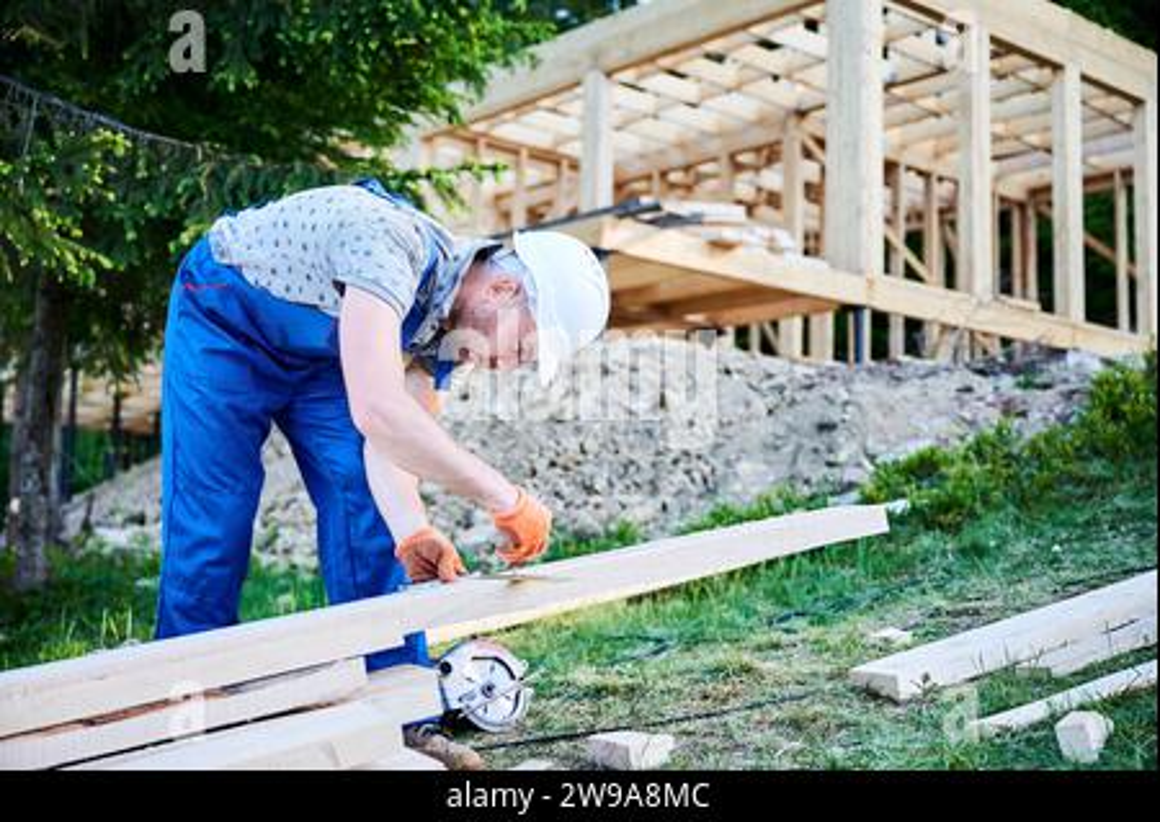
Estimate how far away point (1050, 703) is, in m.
2.385
